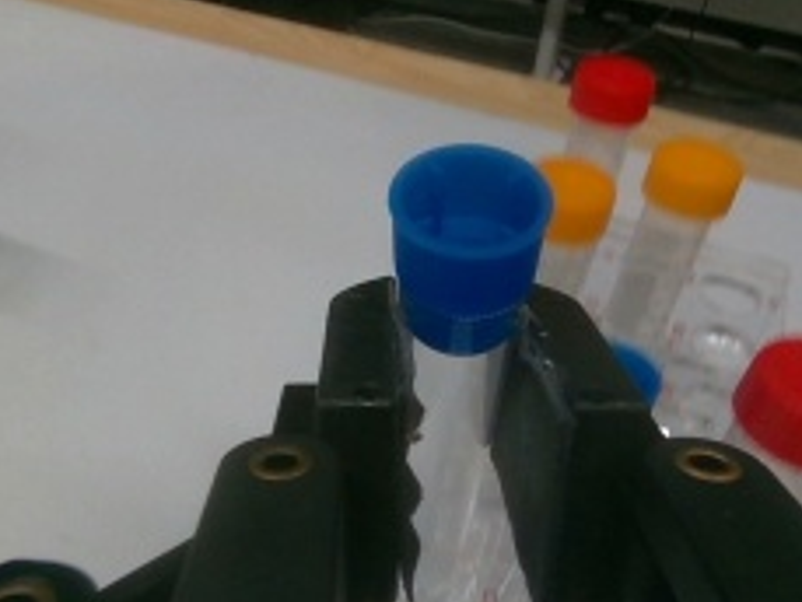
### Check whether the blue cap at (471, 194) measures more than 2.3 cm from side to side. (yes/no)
No

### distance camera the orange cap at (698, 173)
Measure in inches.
6.8 in or so.

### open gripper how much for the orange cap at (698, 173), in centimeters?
Maybe 1.8 cm.

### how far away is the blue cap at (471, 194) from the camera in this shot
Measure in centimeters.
Estimated at 7.1 cm.

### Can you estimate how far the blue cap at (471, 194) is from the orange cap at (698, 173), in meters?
About 0.122 m, straight-line.

